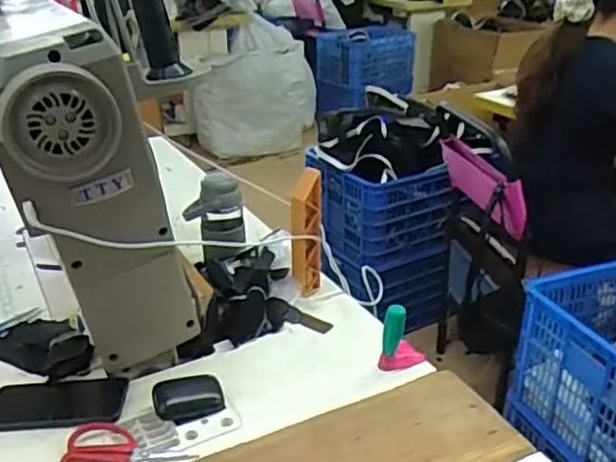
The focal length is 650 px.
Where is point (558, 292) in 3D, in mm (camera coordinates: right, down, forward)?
(618, 152, 1603)

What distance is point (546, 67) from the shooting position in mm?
1768

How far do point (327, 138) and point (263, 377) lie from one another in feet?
5.899

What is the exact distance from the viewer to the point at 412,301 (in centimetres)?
261.4

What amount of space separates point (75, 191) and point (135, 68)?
0.201m

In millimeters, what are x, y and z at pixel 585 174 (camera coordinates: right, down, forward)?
(763, -156, 1783)

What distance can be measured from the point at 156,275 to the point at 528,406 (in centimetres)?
117.0

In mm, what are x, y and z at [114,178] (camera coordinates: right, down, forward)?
(-221, -59, 738)

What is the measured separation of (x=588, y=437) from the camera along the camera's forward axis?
1.453 meters

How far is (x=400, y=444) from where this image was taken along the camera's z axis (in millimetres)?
759

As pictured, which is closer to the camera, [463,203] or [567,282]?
[567,282]

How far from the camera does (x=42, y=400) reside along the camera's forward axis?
89.3 centimetres

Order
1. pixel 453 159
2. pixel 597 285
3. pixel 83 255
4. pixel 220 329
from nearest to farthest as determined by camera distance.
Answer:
pixel 83 255 < pixel 220 329 < pixel 597 285 < pixel 453 159

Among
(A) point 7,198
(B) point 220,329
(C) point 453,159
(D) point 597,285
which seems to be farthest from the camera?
(C) point 453,159

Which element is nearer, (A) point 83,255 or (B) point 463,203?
(A) point 83,255

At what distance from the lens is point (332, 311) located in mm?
1066

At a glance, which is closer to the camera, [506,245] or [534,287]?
[534,287]

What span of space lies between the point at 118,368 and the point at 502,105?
219.7 cm

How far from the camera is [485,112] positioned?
9.066 ft

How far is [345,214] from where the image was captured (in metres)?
2.395

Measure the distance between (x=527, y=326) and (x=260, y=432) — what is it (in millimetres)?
1018

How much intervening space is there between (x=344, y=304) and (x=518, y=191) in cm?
80.3

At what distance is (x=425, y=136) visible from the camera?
2.468 metres
